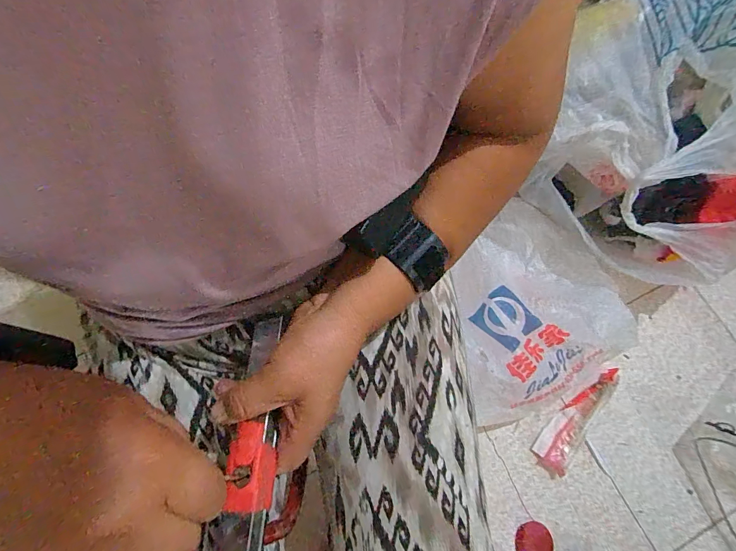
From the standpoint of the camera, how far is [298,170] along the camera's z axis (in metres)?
0.192

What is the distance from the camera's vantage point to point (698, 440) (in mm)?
731

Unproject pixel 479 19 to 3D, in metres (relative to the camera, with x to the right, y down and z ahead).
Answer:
(0.051, -0.116, 0.175)

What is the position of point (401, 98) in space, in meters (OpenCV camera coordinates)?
(0.017, -0.090, 0.197)

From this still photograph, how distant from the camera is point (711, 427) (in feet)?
2.364

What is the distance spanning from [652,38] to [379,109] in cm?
74.6

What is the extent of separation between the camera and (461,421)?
1.049ft

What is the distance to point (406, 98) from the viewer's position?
19.8cm

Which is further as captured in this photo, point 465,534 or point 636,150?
point 636,150

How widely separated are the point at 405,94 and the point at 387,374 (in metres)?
0.212

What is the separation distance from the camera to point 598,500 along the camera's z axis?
725 millimetres

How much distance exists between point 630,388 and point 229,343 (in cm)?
83.4

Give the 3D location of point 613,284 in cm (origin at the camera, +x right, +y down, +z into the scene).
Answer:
(48.7, 1.8, 76.9)

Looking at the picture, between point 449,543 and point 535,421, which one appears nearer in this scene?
point 449,543

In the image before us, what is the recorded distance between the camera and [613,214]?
78.3cm

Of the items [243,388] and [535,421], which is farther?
[535,421]

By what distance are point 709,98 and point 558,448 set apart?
65.1 cm

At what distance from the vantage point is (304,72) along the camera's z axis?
165 millimetres

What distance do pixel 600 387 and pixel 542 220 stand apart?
1.157 feet

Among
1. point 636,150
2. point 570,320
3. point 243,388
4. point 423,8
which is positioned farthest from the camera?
point 570,320

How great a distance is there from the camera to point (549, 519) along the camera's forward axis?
2.342ft

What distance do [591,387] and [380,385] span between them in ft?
2.049

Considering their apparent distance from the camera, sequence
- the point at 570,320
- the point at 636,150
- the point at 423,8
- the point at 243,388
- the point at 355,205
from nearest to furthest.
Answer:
the point at 423,8, the point at 355,205, the point at 243,388, the point at 636,150, the point at 570,320
